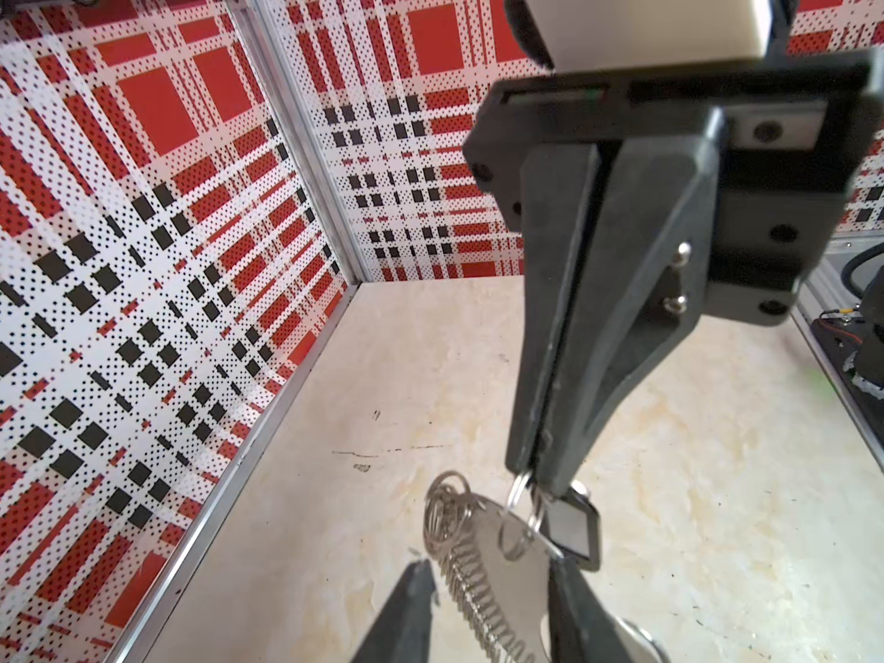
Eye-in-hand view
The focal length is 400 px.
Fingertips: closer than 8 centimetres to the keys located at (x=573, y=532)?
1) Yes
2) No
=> 1
